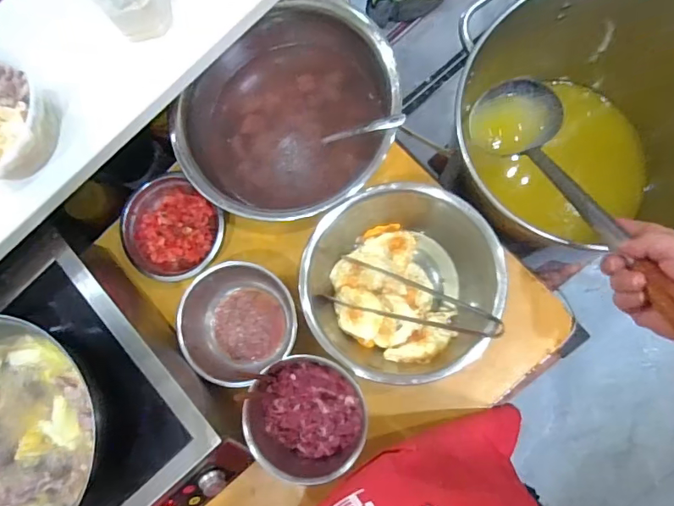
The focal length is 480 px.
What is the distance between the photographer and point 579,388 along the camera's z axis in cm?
126.3

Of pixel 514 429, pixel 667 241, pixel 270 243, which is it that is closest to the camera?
pixel 667 241

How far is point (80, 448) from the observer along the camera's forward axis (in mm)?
555

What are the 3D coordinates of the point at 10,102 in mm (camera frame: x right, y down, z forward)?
(-366, -168, 529)

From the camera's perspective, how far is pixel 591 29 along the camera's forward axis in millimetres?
753

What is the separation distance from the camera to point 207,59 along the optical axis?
58.6cm

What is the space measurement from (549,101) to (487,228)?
283 millimetres

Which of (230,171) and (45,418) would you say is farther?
(230,171)

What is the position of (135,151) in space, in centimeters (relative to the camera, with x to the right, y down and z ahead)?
(-38.1, -19.1, 90.4)

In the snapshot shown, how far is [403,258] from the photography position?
27.36 inches

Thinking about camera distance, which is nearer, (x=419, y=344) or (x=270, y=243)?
(x=419, y=344)

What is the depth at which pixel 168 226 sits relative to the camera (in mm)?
755

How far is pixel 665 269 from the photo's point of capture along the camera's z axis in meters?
0.454

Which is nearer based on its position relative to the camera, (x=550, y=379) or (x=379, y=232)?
(x=379, y=232)

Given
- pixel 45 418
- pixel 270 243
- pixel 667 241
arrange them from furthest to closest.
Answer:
pixel 270 243 > pixel 45 418 > pixel 667 241

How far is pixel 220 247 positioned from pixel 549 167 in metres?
0.469

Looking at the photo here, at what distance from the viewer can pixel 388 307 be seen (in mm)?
693

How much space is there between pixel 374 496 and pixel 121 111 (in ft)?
1.838

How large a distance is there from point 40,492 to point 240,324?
1.088ft

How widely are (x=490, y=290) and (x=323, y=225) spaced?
0.227 m

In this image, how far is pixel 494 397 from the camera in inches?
26.96

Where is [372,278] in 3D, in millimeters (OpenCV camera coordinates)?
(49, 38, 707)

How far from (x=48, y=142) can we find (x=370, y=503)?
20.48 inches
